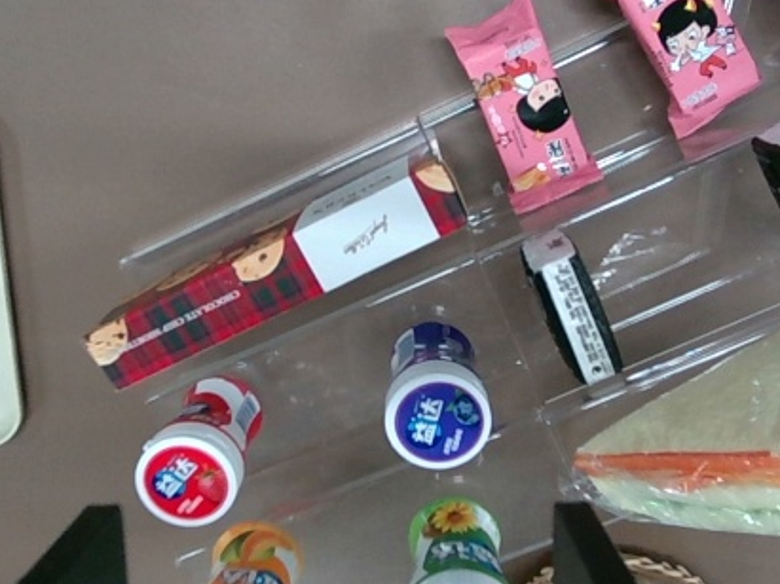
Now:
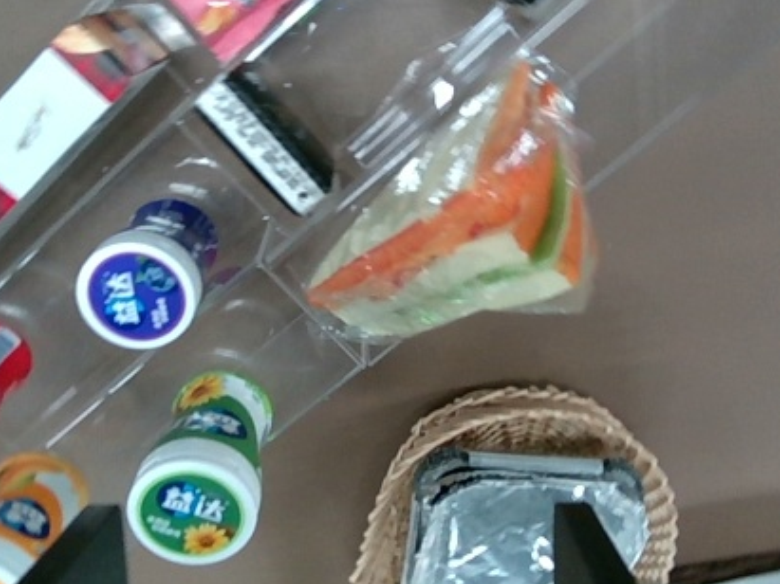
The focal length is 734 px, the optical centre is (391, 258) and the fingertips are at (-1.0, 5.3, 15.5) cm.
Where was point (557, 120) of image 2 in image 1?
out of view
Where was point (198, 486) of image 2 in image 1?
out of view
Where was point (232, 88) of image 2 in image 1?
[574, 265]
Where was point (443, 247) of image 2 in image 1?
[777, 479]
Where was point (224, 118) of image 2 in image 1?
[558, 288]
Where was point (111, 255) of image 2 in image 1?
[434, 381]
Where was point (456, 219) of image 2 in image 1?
out of view
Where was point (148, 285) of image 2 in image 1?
[455, 415]
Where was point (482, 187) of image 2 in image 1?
out of view
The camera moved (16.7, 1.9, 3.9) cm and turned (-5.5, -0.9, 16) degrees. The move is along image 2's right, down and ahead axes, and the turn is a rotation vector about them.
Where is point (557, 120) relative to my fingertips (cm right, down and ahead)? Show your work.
Same point in image 1: out of view, so can't triangulate
Depth ≈ 31.3 cm
Right of the camera = (x - centre x) * depth / focal length = (557 - 391) * 31.3 / 734 = 7.1 cm
Down from the camera = (y - centre y) * depth / focal length = (120 - 258) * 31.3 / 734 = -5.9 cm
From the fingertips = (right, down, depth) - fingertips = (7.1, -5.9, 31.3) - (-1.0, 5.3, 15.5) = (8.1, -11.2, 15.8) cm
Is that point where the fingertips would close? no
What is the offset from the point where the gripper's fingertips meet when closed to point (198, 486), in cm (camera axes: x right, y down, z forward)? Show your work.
Same point in image 1: out of view, so can't triangulate
Depth ≈ 30.6 cm
Right of the camera = (x - centre x) * depth / focal length = (198 - 391) * 30.6 / 734 = -8.0 cm
Down from the camera = (y - centre y) * depth / focal length = (486 - 258) * 30.6 / 734 = 9.5 cm
From the fingertips = (right, down, depth) - fingertips = (-8.0, 9.5, 30.6) - (-1.0, 5.3, 15.5) = (-7.0, 4.2, 15.1) cm
Is that point where the fingertips would close? no
